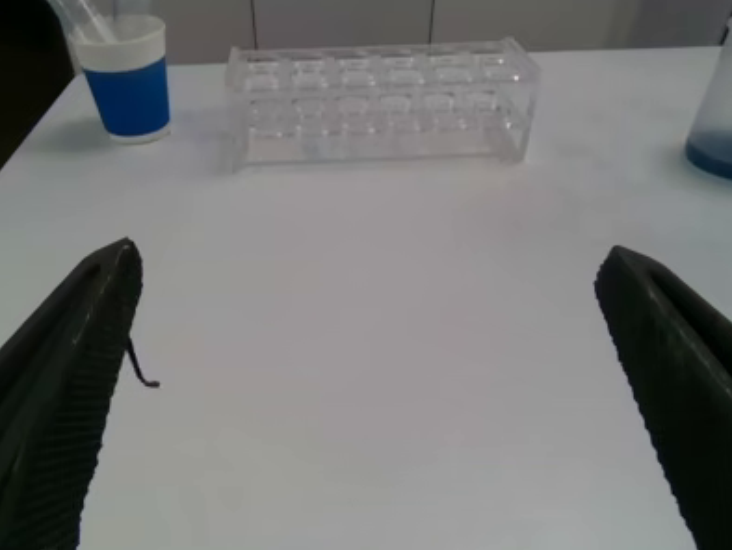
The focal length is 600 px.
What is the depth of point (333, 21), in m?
1.350
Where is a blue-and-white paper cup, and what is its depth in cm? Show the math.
Position in the image: (123, 64)
Edge pixels: (118, 19), (124, 142)
Size in the image = √((124 - 118)² + (142 - 19)²) = 123 px
Actual size ≈ 10.4 cm
Depth = focal length · actual size / size in the image = 600 · 10.4 / 123 = 50.7 cm
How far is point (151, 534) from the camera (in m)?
0.256
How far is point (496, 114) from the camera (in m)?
0.475
